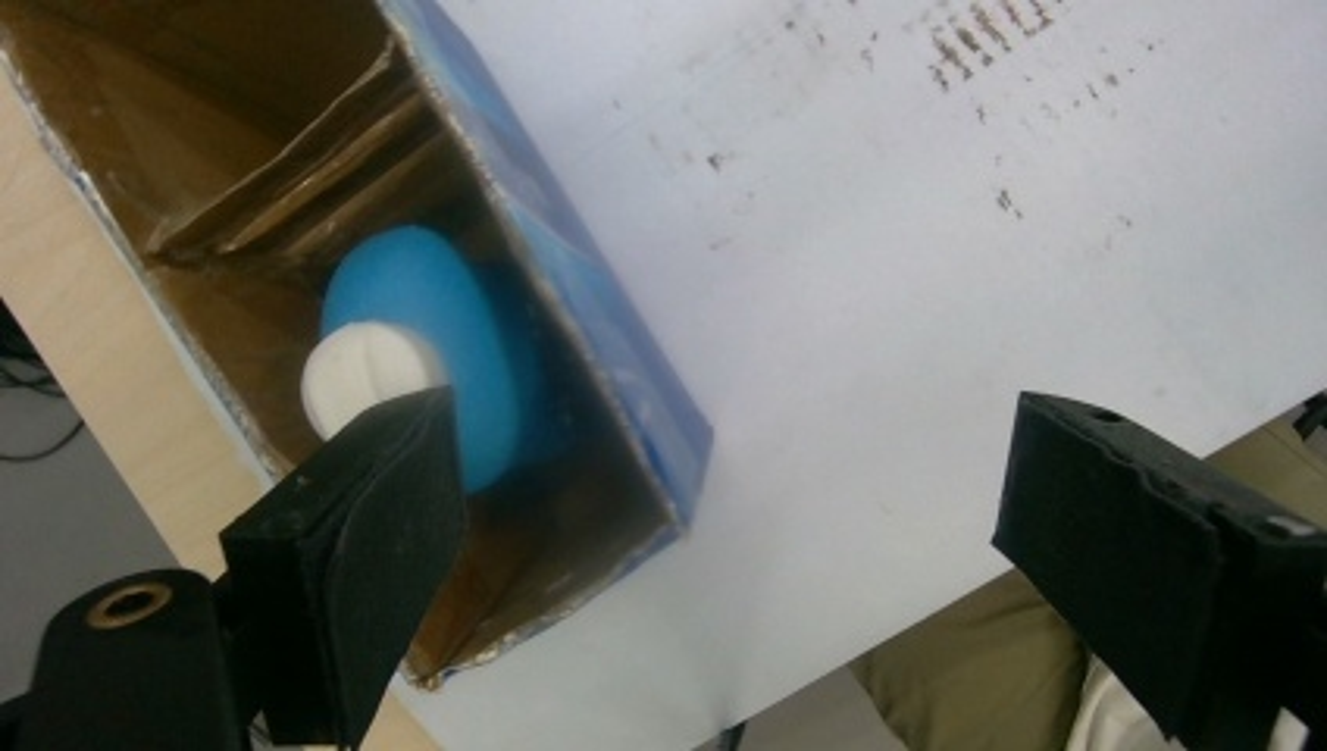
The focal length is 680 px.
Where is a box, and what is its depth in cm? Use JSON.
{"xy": [264, 129], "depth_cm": 30.8}
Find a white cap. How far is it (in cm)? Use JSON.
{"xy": [374, 364], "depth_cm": 16.0}
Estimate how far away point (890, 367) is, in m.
0.343
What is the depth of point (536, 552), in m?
0.306
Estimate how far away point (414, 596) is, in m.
0.084
